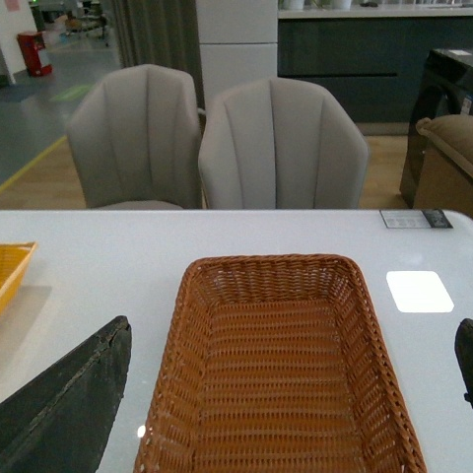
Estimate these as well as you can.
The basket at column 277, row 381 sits 39.3cm from the gripper's fingertips.
